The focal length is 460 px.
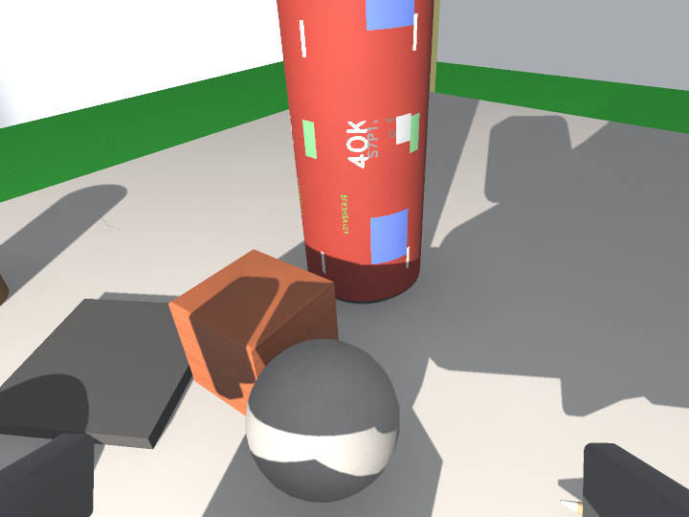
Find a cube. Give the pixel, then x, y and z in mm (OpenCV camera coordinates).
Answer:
[250,321], at (-28, 19, 138)

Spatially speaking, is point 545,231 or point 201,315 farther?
point 545,231

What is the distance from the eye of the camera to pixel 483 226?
9.90 inches

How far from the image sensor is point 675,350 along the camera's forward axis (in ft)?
0.557

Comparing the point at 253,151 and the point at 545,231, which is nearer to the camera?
the point at 545,231

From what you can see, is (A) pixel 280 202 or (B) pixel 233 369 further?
(A) pixel 280 202

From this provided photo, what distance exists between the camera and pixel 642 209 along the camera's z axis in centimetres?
25.8

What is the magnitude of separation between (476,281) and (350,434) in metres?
0.122

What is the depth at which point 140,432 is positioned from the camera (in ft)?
0.477

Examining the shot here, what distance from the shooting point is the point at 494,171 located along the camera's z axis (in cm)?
31.0

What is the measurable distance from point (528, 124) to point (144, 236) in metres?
0.315

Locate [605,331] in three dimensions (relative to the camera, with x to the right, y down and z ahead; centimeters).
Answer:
(10.3, 2.9, 18.0)

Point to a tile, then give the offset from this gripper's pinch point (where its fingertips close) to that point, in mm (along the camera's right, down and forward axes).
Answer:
[100,376], offset (-87, -5, 68)

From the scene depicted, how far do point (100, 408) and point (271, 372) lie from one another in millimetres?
75

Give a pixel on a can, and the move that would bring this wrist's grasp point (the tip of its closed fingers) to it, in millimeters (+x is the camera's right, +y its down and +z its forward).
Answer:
(360, 137), offset (7, -89, 57)

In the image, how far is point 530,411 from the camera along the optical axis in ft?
0.496

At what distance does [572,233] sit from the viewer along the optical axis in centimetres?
24.1

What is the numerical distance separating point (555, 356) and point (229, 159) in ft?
0.899

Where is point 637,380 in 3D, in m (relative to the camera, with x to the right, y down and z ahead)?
(0.103, 0.043, 0.159)

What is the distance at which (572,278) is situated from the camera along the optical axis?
209 mm

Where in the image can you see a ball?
(322,420)
